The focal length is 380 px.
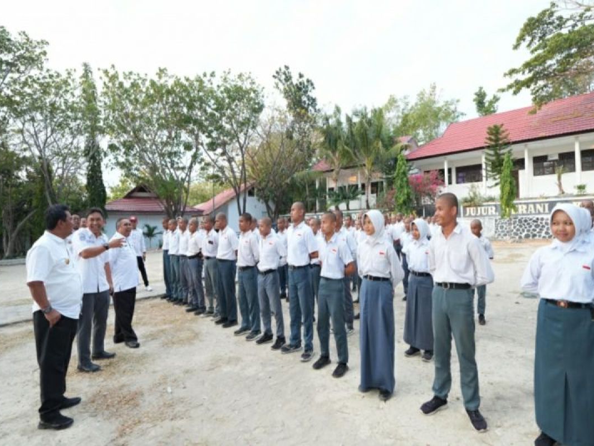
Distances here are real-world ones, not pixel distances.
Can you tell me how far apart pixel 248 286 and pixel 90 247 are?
7.18ft

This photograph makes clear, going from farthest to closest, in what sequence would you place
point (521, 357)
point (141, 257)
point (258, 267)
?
point (141, 257)
point (258, 267)
point (521, 357)

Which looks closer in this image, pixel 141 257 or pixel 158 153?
pixel 141 257

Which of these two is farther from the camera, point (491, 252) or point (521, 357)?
point (491, 252)

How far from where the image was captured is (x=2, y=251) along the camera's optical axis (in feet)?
79.2

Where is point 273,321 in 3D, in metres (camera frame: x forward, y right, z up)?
(6.80, -0.41, -1.77)

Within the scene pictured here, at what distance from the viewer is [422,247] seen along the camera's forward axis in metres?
5.17

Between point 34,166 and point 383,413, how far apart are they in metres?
25.1

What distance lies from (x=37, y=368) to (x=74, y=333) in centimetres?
186

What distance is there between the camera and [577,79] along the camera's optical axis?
1462 cm

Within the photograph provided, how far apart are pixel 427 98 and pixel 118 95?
32437mm

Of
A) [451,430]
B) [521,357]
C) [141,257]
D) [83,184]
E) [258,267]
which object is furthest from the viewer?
[83,184]

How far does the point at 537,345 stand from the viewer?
2.80m

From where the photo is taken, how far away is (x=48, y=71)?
1886 centimetres

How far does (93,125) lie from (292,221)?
19756mm

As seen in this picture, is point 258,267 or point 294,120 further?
point 294,120

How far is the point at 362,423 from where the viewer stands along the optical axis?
10.6 feet

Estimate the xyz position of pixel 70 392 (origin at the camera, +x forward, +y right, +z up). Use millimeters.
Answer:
(4167, -2429, -1819)

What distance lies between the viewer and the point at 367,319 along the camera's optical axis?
3.77 m

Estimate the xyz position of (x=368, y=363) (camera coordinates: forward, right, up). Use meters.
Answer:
(3.75, 0.72, -1.39)

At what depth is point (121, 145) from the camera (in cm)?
2264

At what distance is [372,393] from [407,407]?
15.8 inches

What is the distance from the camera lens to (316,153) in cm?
2768
